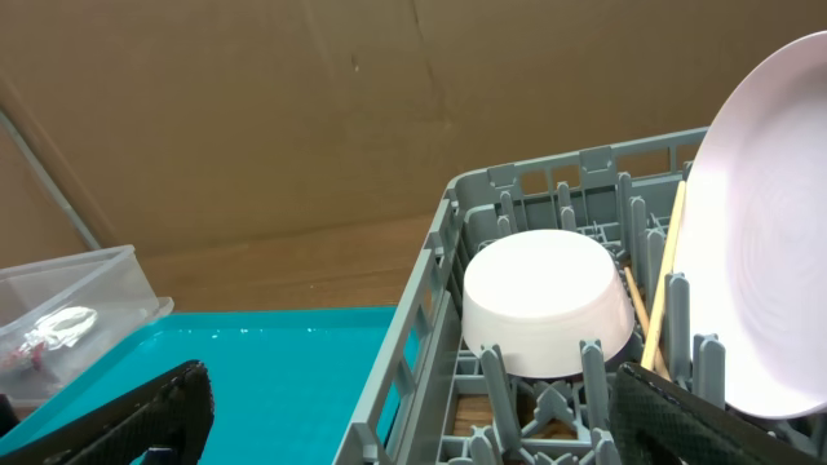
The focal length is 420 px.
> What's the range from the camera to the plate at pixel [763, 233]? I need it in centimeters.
Looks like 24.0 centimeters.
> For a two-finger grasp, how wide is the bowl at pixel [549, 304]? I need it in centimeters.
Somewhere near 10.6 centimeters.
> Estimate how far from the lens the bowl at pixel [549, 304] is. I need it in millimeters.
Approximately 247 millimeters.
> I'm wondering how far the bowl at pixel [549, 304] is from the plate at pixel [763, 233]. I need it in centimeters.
~12.9 centimeters
